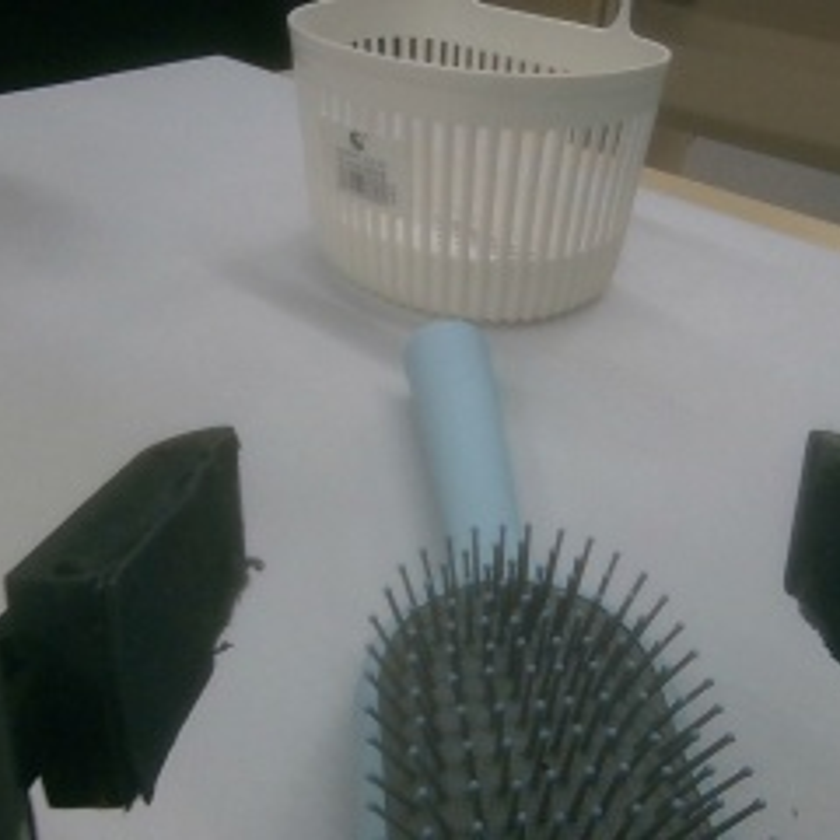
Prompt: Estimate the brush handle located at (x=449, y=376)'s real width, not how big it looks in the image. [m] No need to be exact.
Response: 0.03 m.

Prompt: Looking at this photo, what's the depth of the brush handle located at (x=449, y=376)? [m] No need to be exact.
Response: 0.25 m.

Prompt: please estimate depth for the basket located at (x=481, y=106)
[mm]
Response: 258 mm.

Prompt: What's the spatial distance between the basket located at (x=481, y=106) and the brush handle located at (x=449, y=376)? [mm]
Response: 93 mm.

